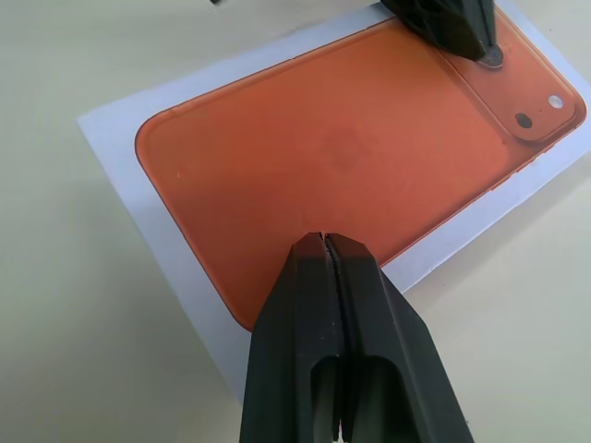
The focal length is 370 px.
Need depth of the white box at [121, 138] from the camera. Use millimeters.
about 104 mm
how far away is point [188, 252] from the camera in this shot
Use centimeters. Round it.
about 10 cm
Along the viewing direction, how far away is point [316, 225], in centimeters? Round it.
about 11 cm
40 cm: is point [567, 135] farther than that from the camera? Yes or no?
no
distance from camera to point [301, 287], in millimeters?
about 68 mm
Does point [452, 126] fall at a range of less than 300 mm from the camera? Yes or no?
yes
